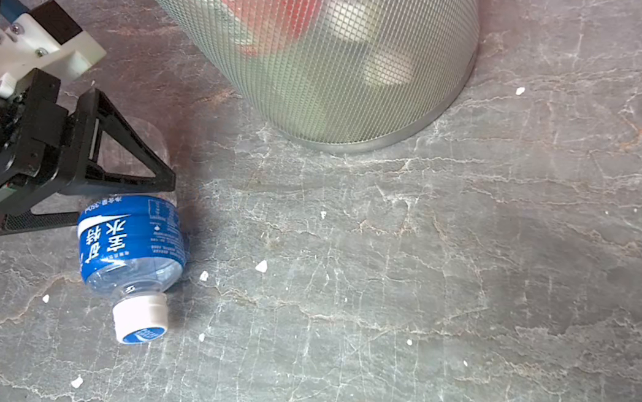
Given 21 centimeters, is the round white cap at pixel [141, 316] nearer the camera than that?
Nope
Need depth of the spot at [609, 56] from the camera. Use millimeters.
I'd say 292 millimeters.
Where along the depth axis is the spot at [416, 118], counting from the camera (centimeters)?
Estimated at 30.9 centimeters.
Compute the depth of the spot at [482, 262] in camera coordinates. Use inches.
I'd say 10.7 inches.
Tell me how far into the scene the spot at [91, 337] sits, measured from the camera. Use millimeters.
362 millimeters.
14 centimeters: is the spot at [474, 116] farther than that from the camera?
Yep
